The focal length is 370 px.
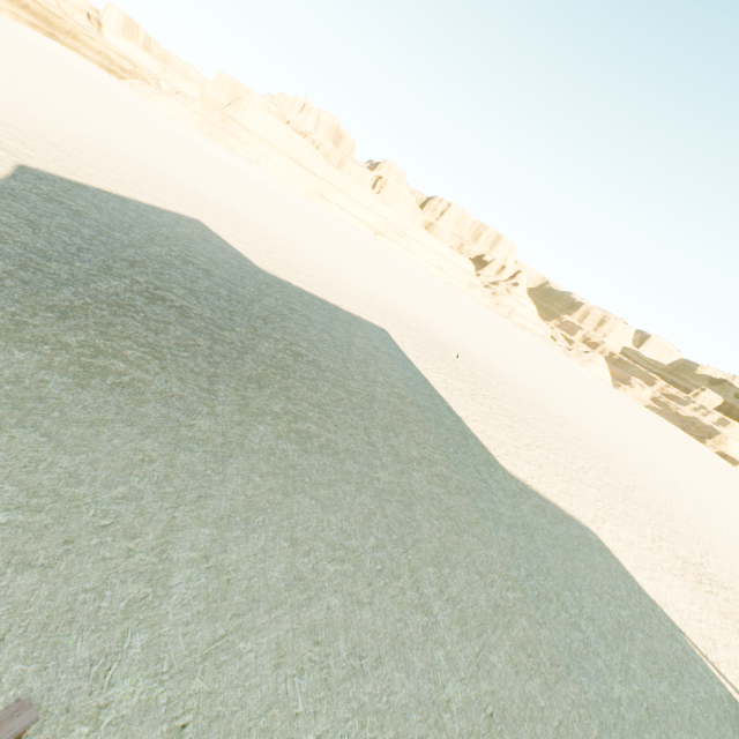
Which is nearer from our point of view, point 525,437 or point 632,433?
point 525,437

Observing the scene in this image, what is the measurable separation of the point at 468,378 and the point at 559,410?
34.8ft

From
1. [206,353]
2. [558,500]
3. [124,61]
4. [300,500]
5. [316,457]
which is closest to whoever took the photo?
[300,500]

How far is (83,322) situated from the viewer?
22.4 ft

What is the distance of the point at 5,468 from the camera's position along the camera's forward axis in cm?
407

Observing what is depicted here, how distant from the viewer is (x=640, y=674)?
6793 millimetres

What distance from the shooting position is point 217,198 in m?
24.9

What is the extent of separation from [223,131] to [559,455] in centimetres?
7410

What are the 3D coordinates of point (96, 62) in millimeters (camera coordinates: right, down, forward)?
(-47670, -53515, 64500)

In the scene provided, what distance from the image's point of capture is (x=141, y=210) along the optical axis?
14086 mm

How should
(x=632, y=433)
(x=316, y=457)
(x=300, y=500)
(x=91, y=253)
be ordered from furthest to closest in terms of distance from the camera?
(x=632, y=433) → (x=91, y=253) → (x=316, y=457) → (x=300, y=500)

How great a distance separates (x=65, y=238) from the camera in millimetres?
9133

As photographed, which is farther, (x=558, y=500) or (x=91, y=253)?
(x=558, y=500)

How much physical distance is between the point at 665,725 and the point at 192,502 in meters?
8.37

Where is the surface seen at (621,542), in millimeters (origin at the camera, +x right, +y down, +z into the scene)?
(7975, 5457, 11680)

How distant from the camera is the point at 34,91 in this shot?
877 inches

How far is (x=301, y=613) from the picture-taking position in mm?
4453

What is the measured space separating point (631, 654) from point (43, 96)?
36821 millimetres

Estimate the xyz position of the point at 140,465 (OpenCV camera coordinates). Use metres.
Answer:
(-3.08, 1.30, 4.97)

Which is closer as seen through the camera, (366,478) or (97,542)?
(97,542)

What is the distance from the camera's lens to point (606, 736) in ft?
17.4

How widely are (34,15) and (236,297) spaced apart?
285ft

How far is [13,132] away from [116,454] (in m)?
16.7
